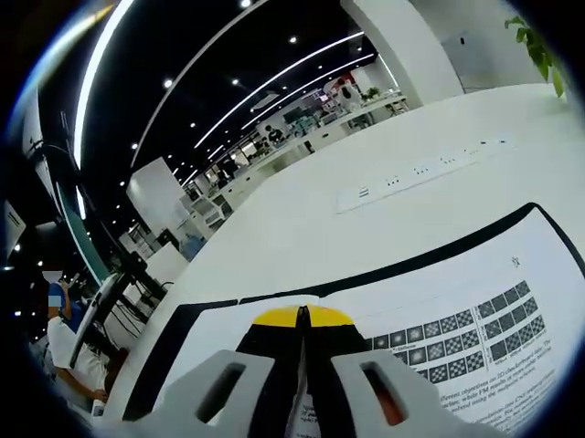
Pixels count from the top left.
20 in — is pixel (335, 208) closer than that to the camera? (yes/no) Yes
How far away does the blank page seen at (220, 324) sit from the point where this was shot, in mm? It's roughly 181 mm from the lens.
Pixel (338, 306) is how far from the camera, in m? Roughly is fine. Close to 0.12 m.
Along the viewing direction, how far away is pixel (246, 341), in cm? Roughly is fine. Roughly 7 cm from the viewpoint.
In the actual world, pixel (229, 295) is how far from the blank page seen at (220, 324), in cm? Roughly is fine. approx 5 cm
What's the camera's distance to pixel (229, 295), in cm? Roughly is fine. It's roughly 23 cm from the lens.
